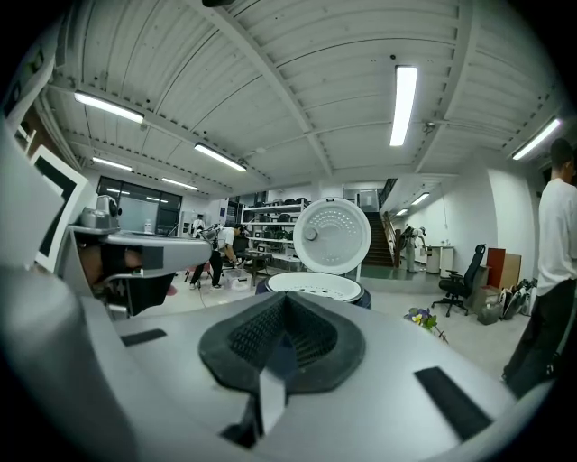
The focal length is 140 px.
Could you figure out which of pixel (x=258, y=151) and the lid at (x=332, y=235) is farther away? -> Pixel (x=258, y=151) is further.
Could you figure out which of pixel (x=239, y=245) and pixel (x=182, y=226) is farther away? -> Pixel (x=182, y=226) is further.
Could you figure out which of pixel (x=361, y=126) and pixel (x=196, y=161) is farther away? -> Pixel (x=196, y=161) is further.
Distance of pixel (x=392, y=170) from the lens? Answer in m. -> Maybe 2.53 meters.
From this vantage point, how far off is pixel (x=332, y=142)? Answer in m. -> That's 2.21 meters.
